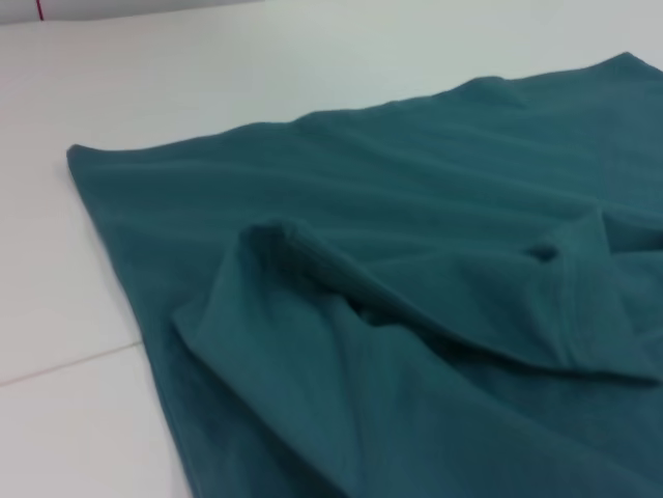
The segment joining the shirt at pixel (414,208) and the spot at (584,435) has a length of 18.2 centimetres.
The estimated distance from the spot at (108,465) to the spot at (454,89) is 43.1 centimetres.
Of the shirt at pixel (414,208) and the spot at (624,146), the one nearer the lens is the shirt at pixel (414,208).
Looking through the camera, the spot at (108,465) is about 25.0 centimetres away.
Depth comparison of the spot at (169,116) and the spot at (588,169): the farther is the spot at (169,116).
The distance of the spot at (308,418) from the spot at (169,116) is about 34.1 centimetres.
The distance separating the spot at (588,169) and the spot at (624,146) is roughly 5.6 centimetres.
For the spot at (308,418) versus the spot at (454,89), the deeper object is the spot at (454,89).
